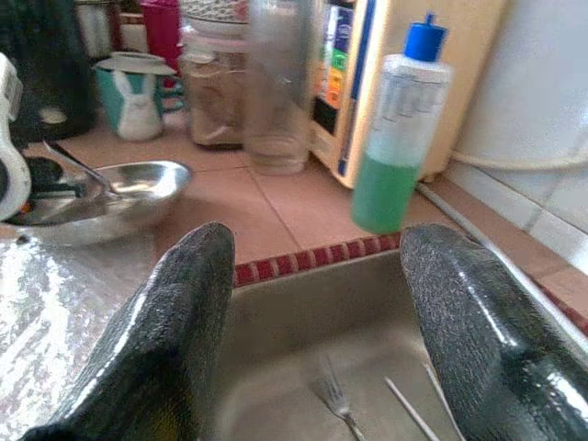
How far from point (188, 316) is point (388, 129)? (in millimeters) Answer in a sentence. A string stretched from point (388, 129) to point (188, 316) would measure 309 millimeters.
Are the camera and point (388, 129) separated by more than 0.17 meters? Yes
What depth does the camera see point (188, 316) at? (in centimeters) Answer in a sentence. Along the camera's viewing axis, point (188, 316) is 6.2 centimeters out.
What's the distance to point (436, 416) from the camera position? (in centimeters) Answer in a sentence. Along the camera's viewing axis, point (436, 416) is 40.1 centimeters out.
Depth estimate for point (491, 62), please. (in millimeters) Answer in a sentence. Looking through the camera, point (491, 62) is about 438 millimeters away.
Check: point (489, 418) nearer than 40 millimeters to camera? No
